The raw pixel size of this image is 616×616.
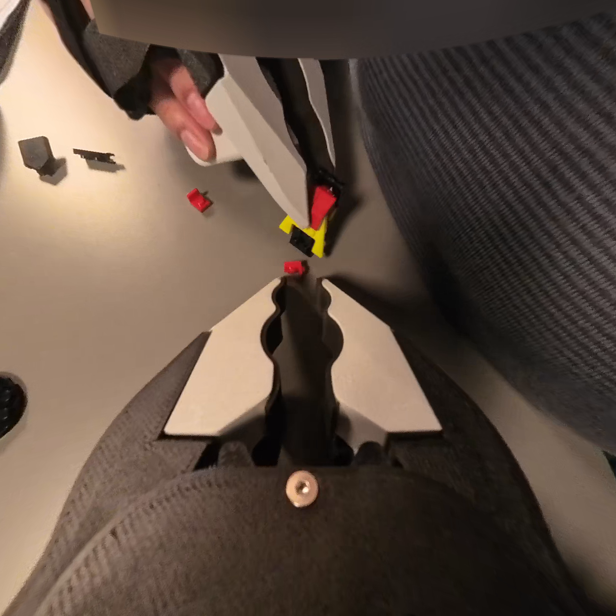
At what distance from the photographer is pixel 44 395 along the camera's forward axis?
12.8cm

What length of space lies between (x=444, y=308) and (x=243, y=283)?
0.118m

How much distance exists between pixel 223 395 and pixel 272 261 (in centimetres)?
10.1

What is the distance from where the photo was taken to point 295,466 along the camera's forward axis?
0.128m

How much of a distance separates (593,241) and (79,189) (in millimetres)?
246

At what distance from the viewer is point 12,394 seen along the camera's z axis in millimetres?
124

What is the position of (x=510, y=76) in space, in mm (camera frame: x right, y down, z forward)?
(62, -71, 82)

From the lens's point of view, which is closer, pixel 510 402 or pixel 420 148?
pixel 420 148

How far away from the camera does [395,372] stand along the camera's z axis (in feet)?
0.262

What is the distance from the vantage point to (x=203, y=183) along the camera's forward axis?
17.0 centimetres

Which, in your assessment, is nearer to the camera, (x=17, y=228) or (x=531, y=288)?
(x=531, y=288)

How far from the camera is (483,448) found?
61mm

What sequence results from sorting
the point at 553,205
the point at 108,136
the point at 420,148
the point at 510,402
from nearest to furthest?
the point at 553,205 < the point at 420,148 < the point at 510,402 < the point at 108,136

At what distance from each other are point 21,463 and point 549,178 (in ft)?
0.775

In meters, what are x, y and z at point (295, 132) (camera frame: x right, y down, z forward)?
(-0.006, -0.089, 0.135)

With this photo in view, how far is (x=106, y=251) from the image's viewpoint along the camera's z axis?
152mm

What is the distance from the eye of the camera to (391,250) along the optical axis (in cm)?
16.7

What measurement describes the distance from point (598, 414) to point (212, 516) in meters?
0.134

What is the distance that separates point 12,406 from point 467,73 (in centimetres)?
23.5

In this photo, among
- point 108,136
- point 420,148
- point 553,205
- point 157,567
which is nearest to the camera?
point 157,567

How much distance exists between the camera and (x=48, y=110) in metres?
0.177

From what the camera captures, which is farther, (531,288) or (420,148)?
(420,148)

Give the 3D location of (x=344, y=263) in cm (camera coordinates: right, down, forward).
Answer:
(2.2, -2.7, 16.2)
